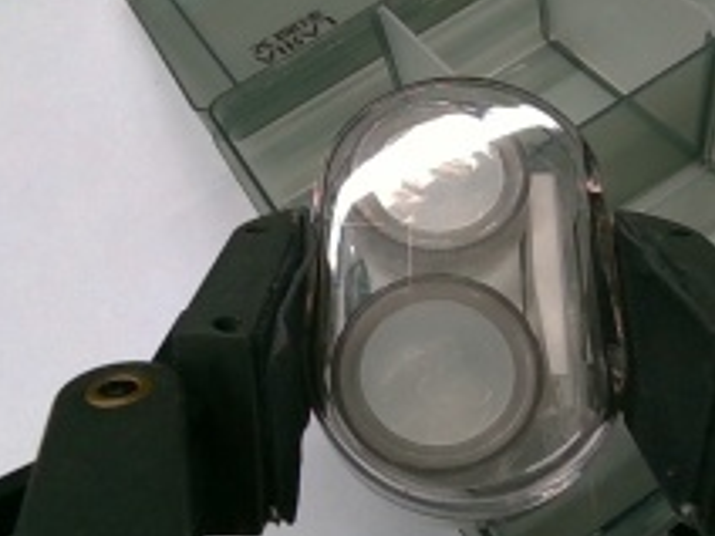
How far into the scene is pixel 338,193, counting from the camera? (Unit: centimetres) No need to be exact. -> 9 cm or so.
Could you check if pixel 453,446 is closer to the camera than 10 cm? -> yes
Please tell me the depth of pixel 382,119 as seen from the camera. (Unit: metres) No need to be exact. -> Approximately 0.10 m.
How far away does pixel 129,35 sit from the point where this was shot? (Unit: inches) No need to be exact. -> 11 in from the camera.
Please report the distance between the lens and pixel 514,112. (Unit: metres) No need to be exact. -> I'd estimate 0.10 m.
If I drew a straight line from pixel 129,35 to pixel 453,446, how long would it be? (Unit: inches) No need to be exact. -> 10 in
